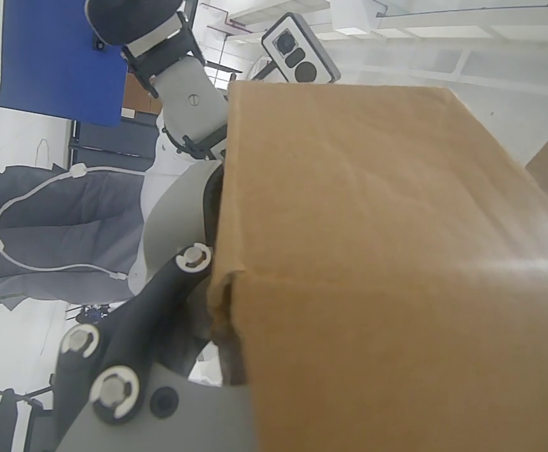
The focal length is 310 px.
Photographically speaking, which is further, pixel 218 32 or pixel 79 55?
pixel 218 32

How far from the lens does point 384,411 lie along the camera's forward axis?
57 mm

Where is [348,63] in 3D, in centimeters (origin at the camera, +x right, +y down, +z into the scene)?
(160.4, -344.2, 632.8)

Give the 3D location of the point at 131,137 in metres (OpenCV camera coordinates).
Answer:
(-1.855, -1.149, 3.701)

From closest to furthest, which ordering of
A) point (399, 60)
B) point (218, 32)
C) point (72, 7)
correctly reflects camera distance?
point (72, 7)
point (399, 60)
point (218, 32)

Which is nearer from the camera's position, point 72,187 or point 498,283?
point 498,283

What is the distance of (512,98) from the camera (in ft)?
15.232

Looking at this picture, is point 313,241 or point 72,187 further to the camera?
point 72,187

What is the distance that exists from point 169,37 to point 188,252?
0.557ft

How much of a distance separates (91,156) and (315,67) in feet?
14.462

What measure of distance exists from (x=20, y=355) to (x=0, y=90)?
10.911 feet

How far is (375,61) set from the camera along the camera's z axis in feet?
19.627

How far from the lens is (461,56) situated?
15.895ft

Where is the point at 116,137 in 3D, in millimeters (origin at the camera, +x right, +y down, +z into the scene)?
(-2054, -1146, 3666)

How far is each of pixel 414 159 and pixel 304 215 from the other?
43mm

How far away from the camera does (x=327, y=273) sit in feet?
0.220

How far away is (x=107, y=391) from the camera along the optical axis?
0.186 feet

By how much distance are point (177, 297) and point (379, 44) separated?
7.019m

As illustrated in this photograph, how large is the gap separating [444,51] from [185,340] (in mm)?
6422

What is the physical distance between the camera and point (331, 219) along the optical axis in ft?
0.248

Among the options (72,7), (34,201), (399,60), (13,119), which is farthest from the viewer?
(399,60)

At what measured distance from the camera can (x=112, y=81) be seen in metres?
0.506

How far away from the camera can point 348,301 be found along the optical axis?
6.5 centimetres
